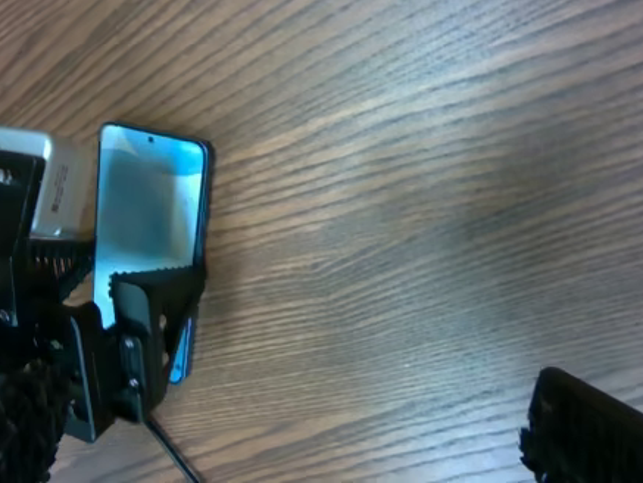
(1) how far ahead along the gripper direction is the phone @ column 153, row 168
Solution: 190 millimeters
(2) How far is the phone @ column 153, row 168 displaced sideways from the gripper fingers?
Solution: 87 millimeters left
